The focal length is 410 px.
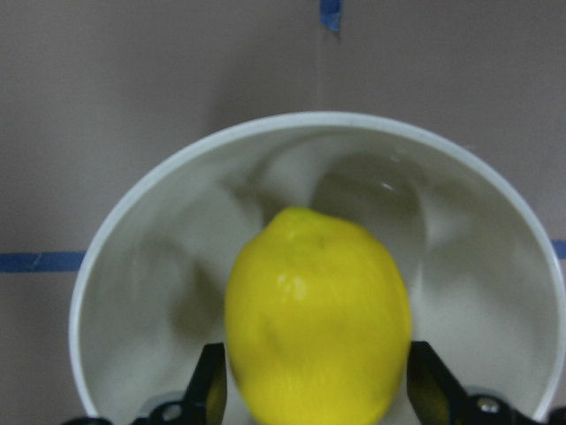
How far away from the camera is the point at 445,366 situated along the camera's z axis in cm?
13.0

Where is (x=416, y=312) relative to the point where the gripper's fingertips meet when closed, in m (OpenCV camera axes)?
(0.048, -0.012, 0.029)

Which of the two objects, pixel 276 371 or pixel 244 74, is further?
pixel 244 74

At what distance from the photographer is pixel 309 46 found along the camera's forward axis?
0.545ft

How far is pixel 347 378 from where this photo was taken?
0.442 ft

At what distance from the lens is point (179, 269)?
0.553 ft

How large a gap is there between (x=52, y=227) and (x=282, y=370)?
127 mm

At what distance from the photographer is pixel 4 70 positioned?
0.554 feet

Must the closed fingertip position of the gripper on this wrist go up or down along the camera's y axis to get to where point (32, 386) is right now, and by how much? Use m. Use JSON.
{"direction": "down", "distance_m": 0.033}

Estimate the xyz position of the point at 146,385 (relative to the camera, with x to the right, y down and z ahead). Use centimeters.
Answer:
(-5.2, 6.5, 15.0)

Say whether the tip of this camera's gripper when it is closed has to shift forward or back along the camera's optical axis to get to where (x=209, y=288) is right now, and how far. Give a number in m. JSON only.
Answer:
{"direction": "forward", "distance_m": 0.022}

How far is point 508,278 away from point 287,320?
76 millimetres

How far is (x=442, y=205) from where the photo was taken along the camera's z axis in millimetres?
169

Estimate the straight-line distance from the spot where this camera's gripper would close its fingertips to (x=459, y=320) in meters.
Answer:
0.06

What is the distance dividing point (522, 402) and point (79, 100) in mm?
202

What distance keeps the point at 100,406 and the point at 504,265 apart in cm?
14.2

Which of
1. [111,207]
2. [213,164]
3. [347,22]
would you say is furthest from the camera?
[111,207]

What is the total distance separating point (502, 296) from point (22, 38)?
0.691 feet

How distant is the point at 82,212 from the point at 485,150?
182mm

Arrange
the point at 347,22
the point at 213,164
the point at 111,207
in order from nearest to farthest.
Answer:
the point at 213,164
the point at 347,22
the point at 111,207

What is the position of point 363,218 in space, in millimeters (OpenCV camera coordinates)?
(34, 4, 185)

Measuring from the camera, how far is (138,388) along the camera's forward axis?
0.15 meters

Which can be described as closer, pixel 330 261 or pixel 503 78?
pixel 330 261

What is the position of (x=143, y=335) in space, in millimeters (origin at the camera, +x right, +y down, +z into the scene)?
(-54, 47, 153)

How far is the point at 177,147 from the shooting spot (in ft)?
0.58

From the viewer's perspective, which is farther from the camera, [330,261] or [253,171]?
[253,171]

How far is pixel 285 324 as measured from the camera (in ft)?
0.44
